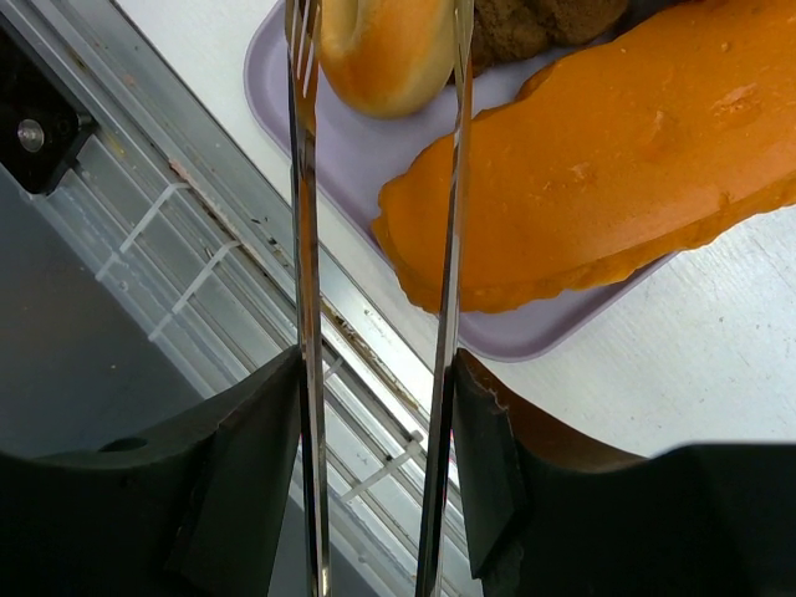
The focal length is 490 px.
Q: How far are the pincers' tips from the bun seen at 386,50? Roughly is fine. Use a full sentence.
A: From the fingertips, the distance to the bun seen at 386,50 comes to 12 centimetres.
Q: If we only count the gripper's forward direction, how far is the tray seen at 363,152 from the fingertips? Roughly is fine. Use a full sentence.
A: The forward offset of the tray seen at 363,152 from the gripper's fingertips along the tool axis is 14 centimetres.
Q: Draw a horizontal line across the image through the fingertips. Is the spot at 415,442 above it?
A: No.
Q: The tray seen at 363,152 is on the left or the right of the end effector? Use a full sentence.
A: Aligning the TCP with the tray seen at 363,152 requires a shift to the left.
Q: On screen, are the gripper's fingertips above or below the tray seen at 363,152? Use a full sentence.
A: The gripper's fingertips appear below the tray seen at 363,152 in the camera image.
